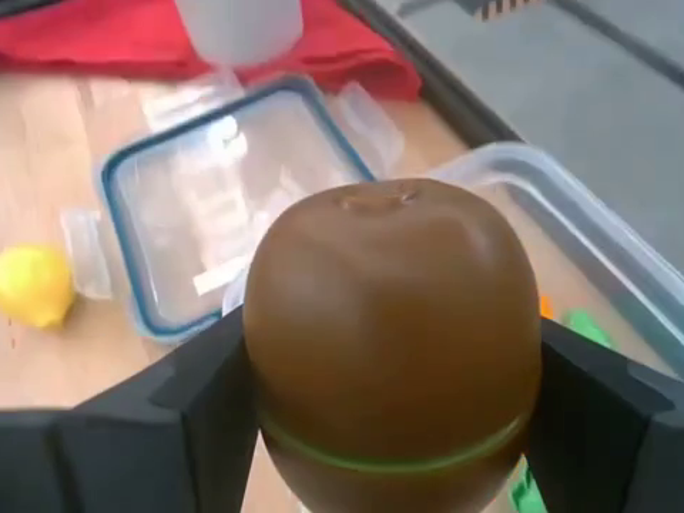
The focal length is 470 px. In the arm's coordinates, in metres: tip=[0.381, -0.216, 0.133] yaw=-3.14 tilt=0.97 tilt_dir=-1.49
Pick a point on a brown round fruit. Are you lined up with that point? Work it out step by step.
Brown round fruit: pixel (391, 335)
Going straight down, the gripper lands at: (379, 333)
Gap right in the image: about 0.002 m
Gap up in the image: about -0.019 m
Image right, in the arm's axes = (cos(yaw), sin(yaw)) = (cos(-3.14), sin(-3.14)) = (-1.000, -0.002)
Image up, in the arm's axes = (-sin(yaw), cos(yaw)) = (0.002, -1.000)
Move = gap right * image right + gap up * image up = 0.002 * (-1.000, -0.002) + (-0.019) * (0.002, -1.000) = (-0.002, 0.019) m
Goal = tip + move = (0.381, -0.216) + (-0.002, 0.019) = (0.379, -0.197) m
Distance to move = sqrt((-0.002)^2 + 0.019^2) = 0.019 m
Lined up (within 0.02 m)? 0.019 < 0.02, so yes
